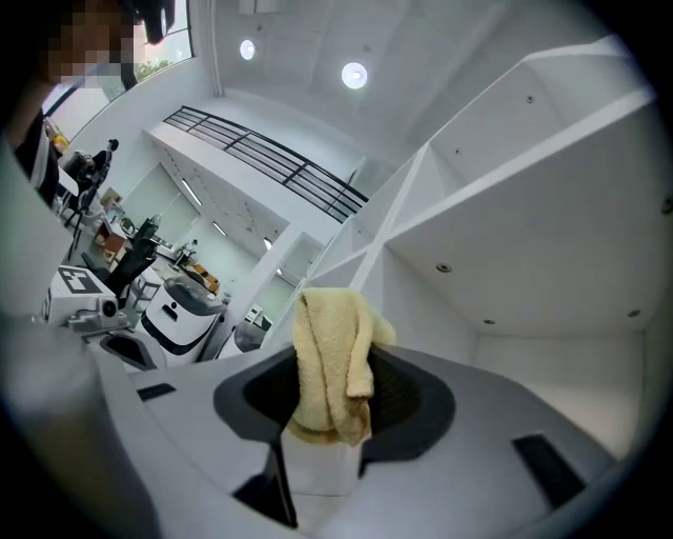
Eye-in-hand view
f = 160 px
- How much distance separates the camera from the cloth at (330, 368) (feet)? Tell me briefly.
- That's 0.3 feet.
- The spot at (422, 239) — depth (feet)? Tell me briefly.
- That's 0.4 feet.
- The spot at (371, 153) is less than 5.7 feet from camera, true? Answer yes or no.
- no
